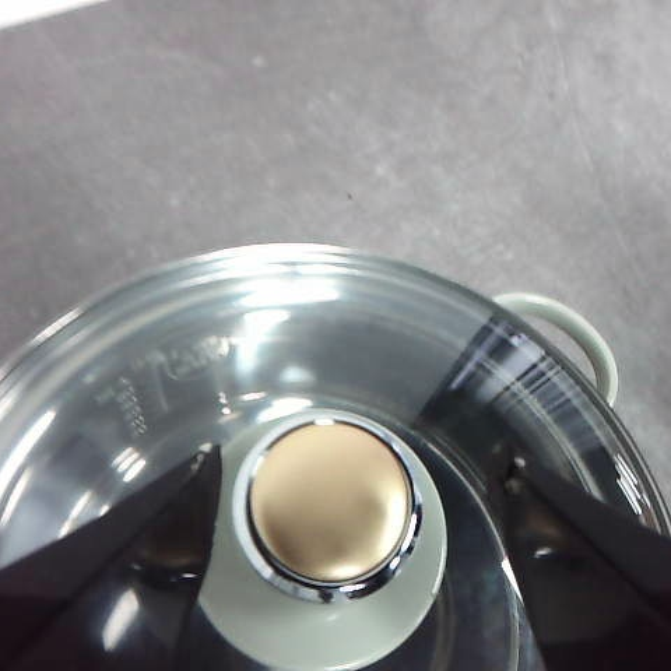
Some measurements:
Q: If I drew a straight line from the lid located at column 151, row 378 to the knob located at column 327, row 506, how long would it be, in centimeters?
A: about 12.0 cm
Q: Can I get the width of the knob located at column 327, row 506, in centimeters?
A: about 3.8 cm
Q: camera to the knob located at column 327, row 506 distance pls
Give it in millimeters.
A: about 150 mm
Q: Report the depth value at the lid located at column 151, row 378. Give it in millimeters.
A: about 243 mm
